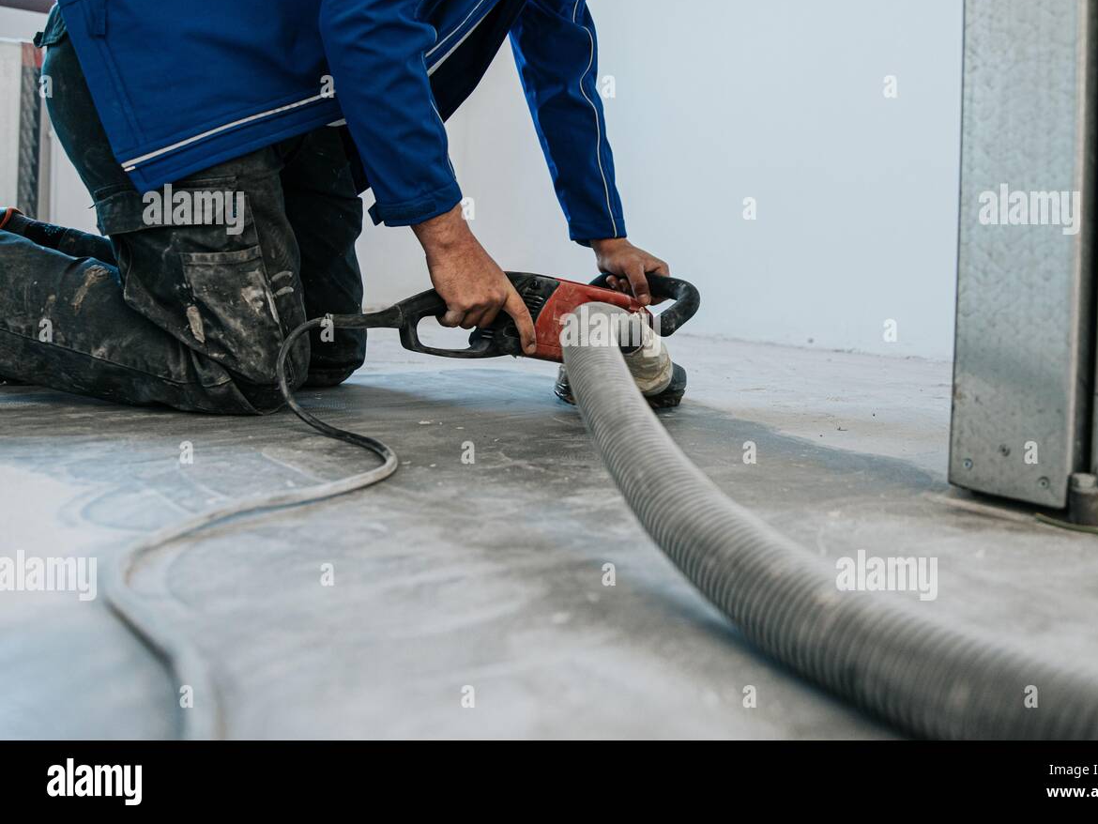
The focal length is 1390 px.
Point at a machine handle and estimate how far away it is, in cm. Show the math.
Location: (666, 293)
Edge pixels: (602, 272), (696, 312)
Apparent size = √((696 - 602)² + (312 - 272)²) = 102 px
Physical size ≈ 14.0 cm
Distance = focal length · physical size / apparent size = 1390 · 14.0 / 102 = 190.8 cm
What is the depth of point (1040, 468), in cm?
143.4
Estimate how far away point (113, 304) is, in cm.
182.1
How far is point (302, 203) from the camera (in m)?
2.072
